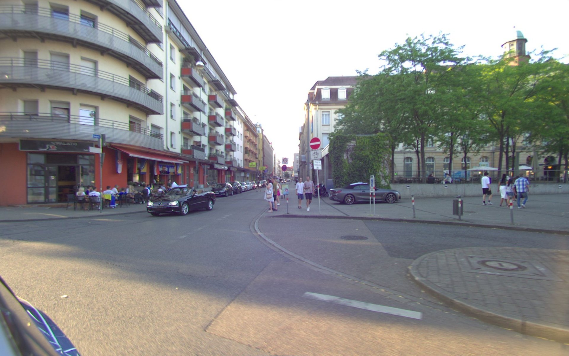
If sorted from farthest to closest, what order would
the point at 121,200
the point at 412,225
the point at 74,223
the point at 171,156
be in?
1. the point at 171,156
2. the point at 121,200
3. the point at 74,223
4. the point at 412,225

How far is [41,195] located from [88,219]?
6.90 metres

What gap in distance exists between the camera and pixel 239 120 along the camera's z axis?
218ft

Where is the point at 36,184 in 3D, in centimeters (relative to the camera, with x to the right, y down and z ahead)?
(-1453, 42, 1763)

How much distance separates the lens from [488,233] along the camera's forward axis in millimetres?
9106

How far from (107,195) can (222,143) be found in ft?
93.2

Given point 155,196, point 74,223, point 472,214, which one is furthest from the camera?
point 155,196

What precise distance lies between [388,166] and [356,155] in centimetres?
262

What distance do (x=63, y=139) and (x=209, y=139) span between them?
24.9 m

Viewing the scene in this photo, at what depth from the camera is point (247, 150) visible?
7366 centimetres

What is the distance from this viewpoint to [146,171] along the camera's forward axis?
24.0 m

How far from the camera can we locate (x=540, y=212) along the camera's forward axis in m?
13.1

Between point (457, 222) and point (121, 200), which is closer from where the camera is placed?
point (457, 222)

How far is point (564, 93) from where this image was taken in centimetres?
2259

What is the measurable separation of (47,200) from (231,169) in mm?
33856

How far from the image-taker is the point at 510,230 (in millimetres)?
9809

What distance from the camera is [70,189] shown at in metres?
21.2

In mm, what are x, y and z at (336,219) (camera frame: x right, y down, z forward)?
(2472, 1806, 12873)

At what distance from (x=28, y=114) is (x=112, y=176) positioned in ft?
18.3

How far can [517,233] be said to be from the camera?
9.10 metres

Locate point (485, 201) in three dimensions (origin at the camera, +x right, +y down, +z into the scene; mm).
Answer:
(13033, 1535, 18750)

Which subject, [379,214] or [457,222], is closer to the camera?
[457,222]

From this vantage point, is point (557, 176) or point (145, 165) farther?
point (557, 176)
